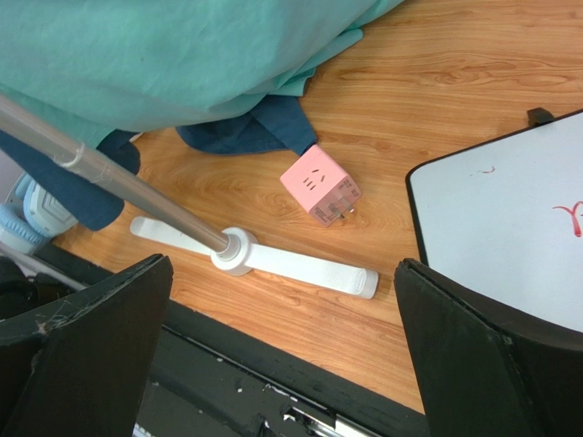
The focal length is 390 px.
Would a small pan to the right move the whiteboard at pixel x=543, y=207 closer to the edge of the picture?
Answer:
No
Where would you grab the whiteboard at pixel x=543, y=207, its right or left side, to pull it out toward the nearest side edge of the image?
Answer:
Right
